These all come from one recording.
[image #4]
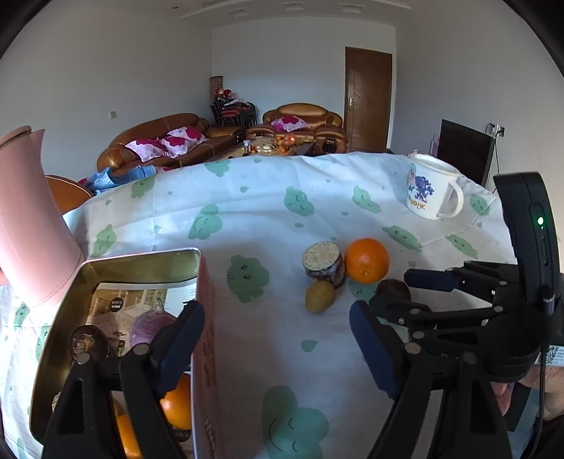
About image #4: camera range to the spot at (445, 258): 9.6 inches
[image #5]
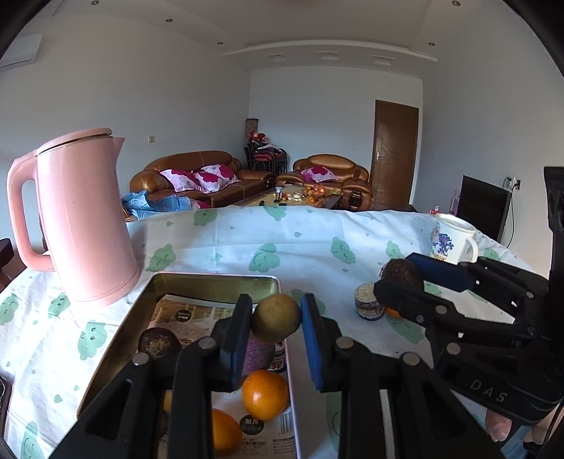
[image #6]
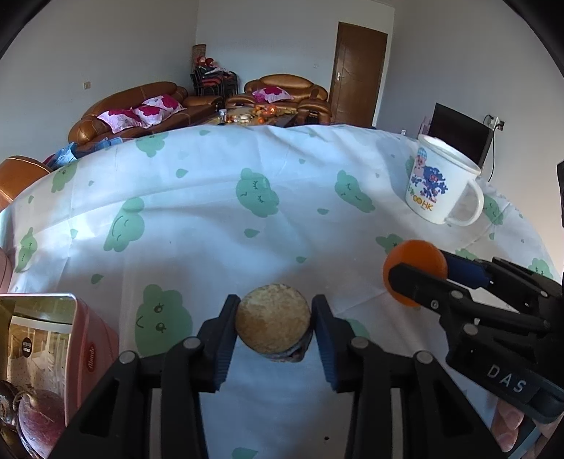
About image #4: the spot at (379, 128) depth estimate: 142.4 inches
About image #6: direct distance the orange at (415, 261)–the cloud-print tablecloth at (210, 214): 7.0 inches
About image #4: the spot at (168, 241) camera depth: 10.9 inches
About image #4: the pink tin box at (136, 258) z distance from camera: 7.2 inches
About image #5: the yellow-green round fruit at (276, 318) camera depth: 4.1 inches
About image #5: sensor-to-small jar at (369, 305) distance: 8.9 inches
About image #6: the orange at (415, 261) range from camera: 4.9 inches
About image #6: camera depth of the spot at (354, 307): 5.8 inches
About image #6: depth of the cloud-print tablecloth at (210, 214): 8.1 inches
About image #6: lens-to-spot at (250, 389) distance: 4.0 inches
